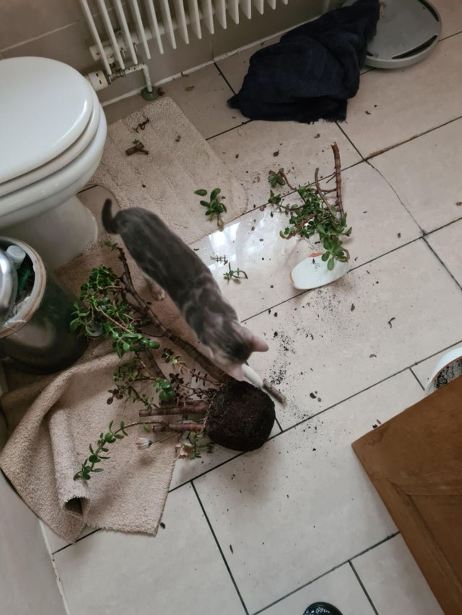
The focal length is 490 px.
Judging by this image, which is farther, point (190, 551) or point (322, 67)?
point (322, 67)

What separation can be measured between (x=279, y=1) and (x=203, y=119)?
1.75 feet

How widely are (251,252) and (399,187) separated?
568 mm

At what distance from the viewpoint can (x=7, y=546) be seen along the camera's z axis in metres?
1.11

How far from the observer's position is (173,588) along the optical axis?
128 centimetres

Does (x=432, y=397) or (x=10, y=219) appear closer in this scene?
(x=432, y=397)

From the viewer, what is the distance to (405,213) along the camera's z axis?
65.4 inches

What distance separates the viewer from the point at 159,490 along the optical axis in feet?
4.46

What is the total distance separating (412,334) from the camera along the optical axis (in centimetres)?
150

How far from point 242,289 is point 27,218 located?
67 cm

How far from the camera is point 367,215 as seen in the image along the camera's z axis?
5.46ft

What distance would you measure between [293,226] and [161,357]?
62 centimetres

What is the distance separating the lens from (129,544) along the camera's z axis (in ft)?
4.33

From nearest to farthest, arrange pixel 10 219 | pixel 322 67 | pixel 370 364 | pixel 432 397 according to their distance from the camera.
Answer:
pixel 432 397, pixel 10 219, pixel 370 364, pixel 322 67

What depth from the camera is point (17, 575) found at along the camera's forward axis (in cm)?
110

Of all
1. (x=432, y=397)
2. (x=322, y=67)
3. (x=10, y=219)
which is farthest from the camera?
(x=322, y=67)

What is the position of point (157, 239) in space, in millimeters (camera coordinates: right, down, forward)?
(-184, -172, 1229)

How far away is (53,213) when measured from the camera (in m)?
1.44

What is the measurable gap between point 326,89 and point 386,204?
1.55 feet

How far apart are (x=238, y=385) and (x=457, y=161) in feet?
3.72

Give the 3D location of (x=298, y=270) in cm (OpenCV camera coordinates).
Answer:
(22, -12, 158)

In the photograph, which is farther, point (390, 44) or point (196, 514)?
point (390, 44)

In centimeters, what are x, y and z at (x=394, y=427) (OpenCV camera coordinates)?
(37, 27, 110)
